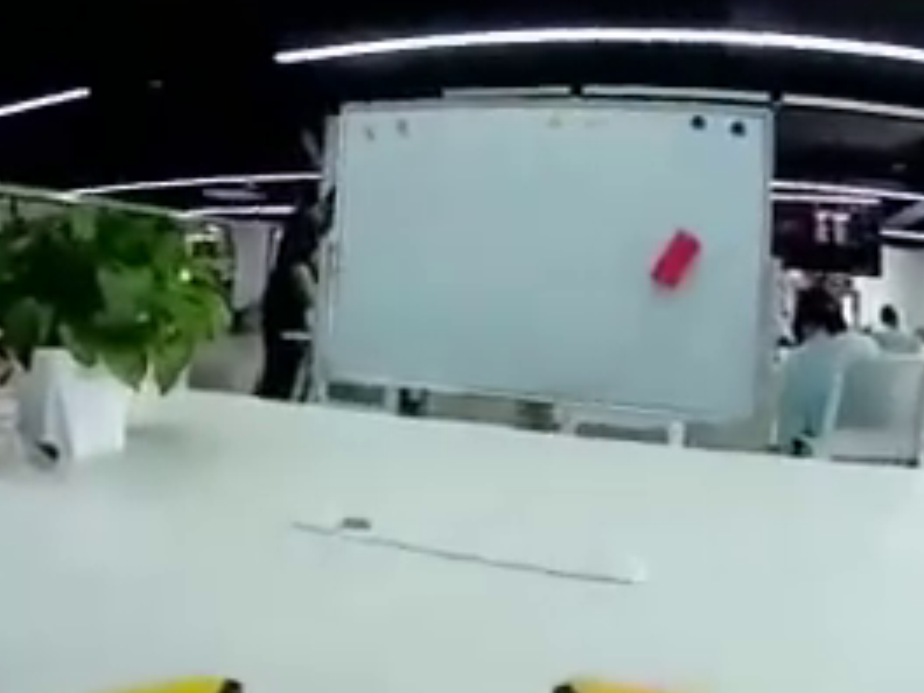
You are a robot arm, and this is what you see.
Of the whiteboard located at 505,225 and the plant, which object has the smaller physical size?
A. the whiteboard
B. the plant
B. the plant
Tell me whether the whiteboard located at 505,225 is left or right of the plant in the image.
A. left
B. right
B. right
relative to the camera, is the plant farther or closer than the whiteboard located at 505,225?
A. farther
B. closer
B. closer
